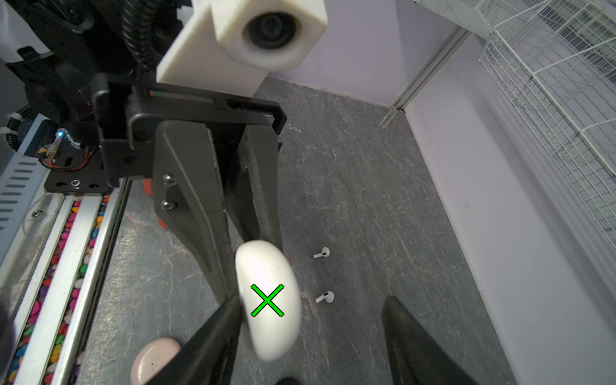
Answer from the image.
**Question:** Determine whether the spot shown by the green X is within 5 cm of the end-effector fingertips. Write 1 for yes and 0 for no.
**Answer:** 1

